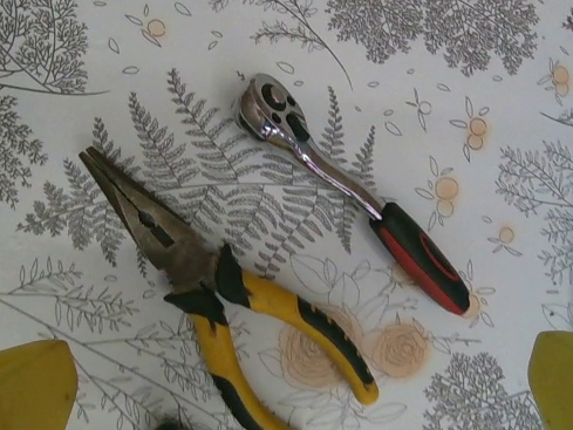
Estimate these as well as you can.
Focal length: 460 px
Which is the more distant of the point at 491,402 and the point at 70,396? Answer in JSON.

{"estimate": "point at 491,402"}

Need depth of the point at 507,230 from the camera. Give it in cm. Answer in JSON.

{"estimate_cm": 23.7}

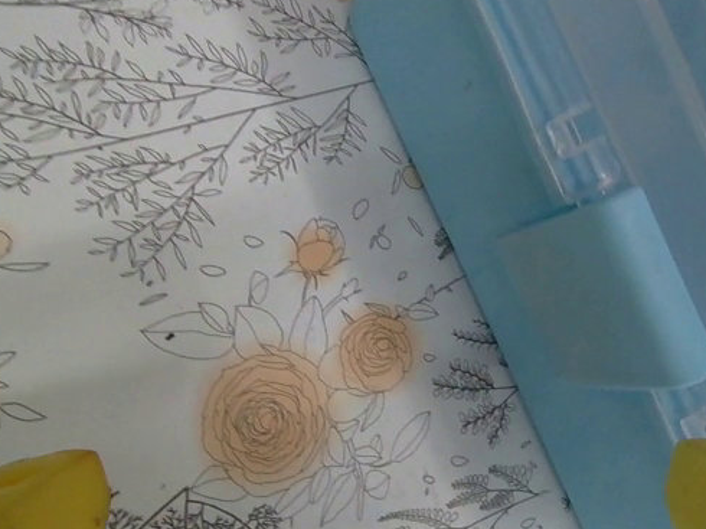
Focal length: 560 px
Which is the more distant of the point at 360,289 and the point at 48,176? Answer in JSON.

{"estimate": "point at 360,289"}

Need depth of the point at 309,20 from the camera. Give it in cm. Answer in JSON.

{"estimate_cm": 20.0}

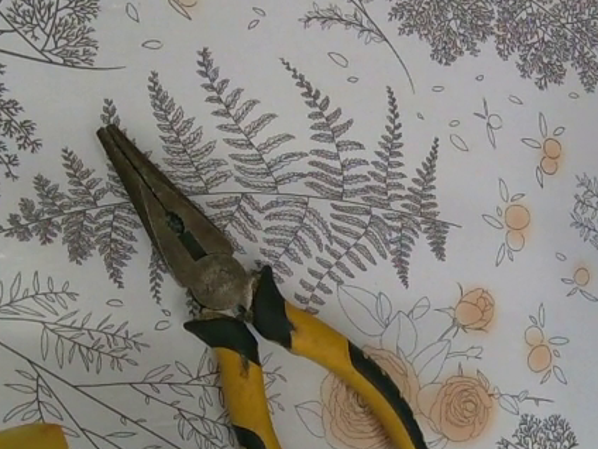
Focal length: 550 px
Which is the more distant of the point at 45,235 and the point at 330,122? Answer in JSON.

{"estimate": "point at 330,122"}

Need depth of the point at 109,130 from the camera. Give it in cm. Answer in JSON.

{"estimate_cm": 18.1}

